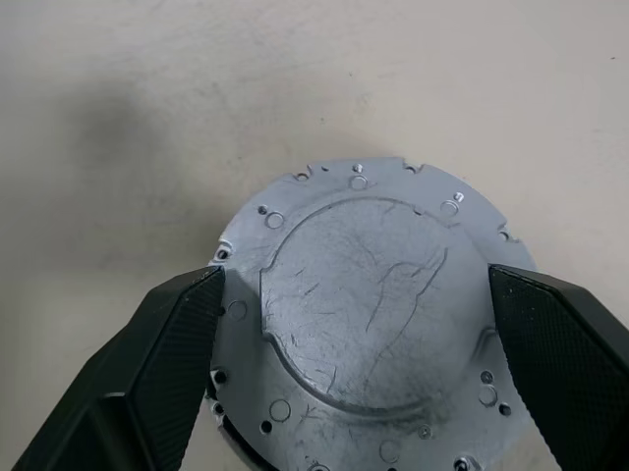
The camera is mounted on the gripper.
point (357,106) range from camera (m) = 0.182
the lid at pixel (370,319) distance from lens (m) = 0.090
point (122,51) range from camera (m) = 0.194
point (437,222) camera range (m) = 0.101
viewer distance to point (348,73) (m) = 0.192
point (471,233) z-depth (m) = 0.101
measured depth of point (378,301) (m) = 0.092
